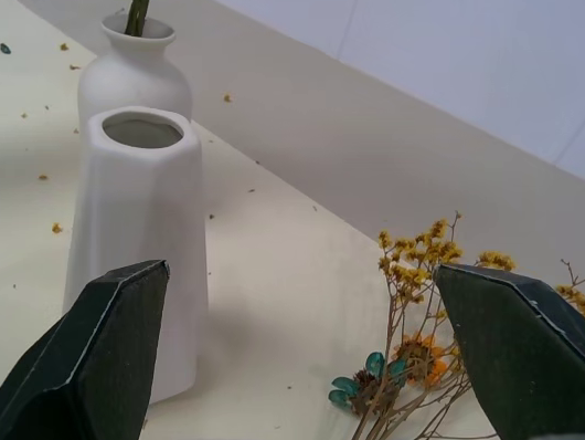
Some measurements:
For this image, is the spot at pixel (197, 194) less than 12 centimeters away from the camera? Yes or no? no
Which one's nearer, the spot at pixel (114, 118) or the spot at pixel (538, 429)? spot at pixel (538, 429)
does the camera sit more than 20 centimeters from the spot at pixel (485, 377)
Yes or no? no
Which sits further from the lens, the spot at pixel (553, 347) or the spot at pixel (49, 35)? spot at pixel (49, 35)
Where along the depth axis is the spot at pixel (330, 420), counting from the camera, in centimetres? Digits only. 25.0
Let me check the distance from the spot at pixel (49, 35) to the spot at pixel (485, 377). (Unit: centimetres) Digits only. 68.3
